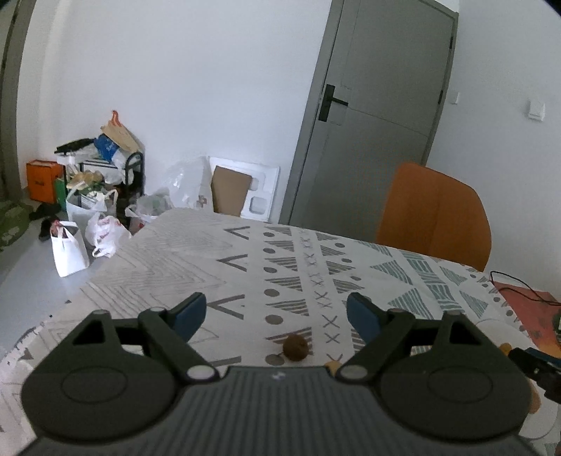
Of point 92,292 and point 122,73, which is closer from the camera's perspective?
point 92,292

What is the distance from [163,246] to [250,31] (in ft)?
5.02

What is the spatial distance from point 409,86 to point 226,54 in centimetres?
118.0

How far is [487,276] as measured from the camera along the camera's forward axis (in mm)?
500

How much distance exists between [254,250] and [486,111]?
146.1 centimetres

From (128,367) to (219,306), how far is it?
22.5 centimetres

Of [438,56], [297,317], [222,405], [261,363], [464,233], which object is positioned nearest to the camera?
[222,405]

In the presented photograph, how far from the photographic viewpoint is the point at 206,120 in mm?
1499

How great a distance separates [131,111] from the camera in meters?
1.44

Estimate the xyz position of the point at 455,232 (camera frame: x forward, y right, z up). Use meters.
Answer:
(0.734, 0.598, 0.008)

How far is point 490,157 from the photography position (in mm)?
952

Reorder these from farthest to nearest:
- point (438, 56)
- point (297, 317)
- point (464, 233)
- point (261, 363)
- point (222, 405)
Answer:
point (438, 56) → point (464, 233) → point (297, 317) → point (261, 363) → point (222, 405)

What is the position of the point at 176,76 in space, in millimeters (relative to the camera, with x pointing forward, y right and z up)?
(1352, -649, 1008)

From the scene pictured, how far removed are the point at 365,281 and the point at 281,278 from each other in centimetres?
12.9

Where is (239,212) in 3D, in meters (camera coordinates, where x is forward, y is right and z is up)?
(1.700, -0.258, 0.149)

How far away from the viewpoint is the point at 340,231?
182.0 cm

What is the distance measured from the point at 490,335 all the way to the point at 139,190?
1951 millimetres

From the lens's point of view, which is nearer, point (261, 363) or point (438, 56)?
point (261, 363)

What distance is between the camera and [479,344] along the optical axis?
0.213 ft

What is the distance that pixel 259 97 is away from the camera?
1436 mm

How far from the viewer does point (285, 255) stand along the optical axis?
0.40 m

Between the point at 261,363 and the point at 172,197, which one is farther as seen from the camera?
the point at 172,197

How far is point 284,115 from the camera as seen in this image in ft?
4.88
